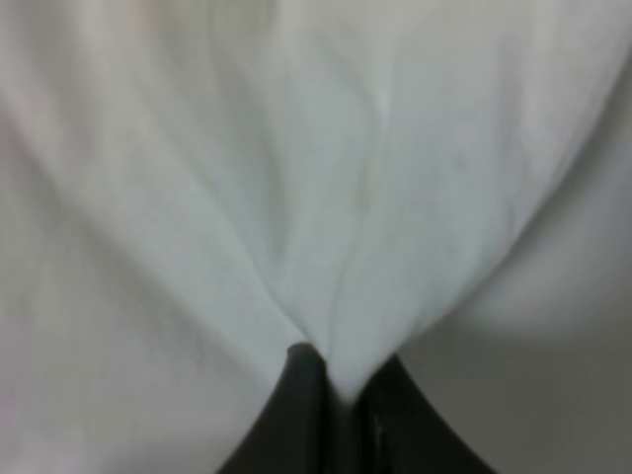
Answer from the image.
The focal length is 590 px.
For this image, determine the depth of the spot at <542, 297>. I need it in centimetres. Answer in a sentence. That's 13.6 cm.
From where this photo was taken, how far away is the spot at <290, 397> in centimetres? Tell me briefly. Approximately 9.5 cm.
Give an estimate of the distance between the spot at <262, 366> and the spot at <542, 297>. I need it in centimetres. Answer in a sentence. I get 6.6 cm.
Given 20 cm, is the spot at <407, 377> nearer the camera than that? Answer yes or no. Yes
